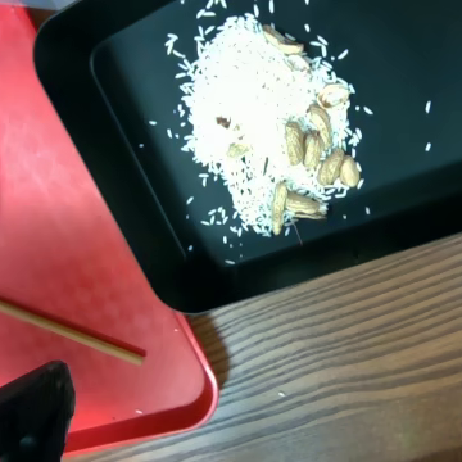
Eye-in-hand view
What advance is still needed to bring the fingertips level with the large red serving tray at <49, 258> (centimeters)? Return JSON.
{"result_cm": 20.6}
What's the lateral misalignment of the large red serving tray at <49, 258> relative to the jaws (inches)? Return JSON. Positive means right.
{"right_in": -6.8}
